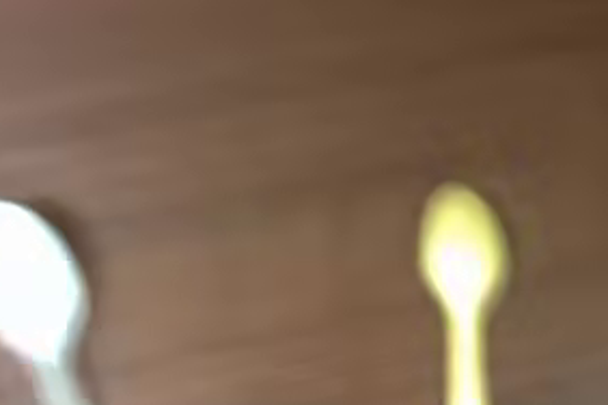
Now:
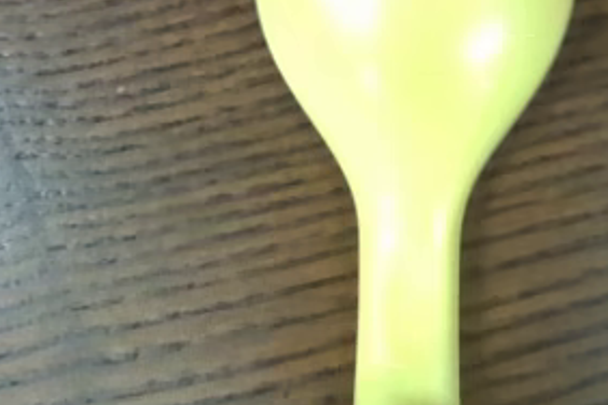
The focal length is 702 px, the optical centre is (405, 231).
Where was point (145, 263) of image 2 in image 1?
[386, 339]
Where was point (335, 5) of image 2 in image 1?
[451, 270]
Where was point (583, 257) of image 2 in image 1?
[513, 339]
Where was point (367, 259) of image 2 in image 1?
[453, 337]
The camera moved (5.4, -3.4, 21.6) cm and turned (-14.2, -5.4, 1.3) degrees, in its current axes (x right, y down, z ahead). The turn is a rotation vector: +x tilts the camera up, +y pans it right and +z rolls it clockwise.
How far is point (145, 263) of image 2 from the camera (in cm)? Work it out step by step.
Same point in image 1: (386, 339)
Lens distortion: small
Corrected for the turn = (386, 339) rotated by (14.2, 5.4, -1.3) degrees = (453, 164)
Disparity in x = 453 - 145 = 308 px
Pixels from centre = 453 - 405 = 48 px
Depth = (focal length * move right - pixels from centre * move ahead) / disparity = (702 * 5.4 - 48 * 21.6) / 308 = (3790.8 - 1036.8) / 308 = 2754 / 308 = 8.9 cm
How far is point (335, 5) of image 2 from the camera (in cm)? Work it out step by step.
Same point in image 1: (451, 270)
Lens distortion: small
Corrected for the turn = (451, 270) rotated by (14.2, 5.4, -1.3) degrees = (519, 92)
Disparity in x = 519 - 335 = 184 px
Pixels from centre = 519 - 405 = 114 px
Depth = (focal length * move right - pixels from centre * move ahead) / disparity = (702 * 5.4 - 114 * 21.6) / 184 = (3790.8 - 2462.4) / 184 = 1328.4 / 184 = 7.2 cm
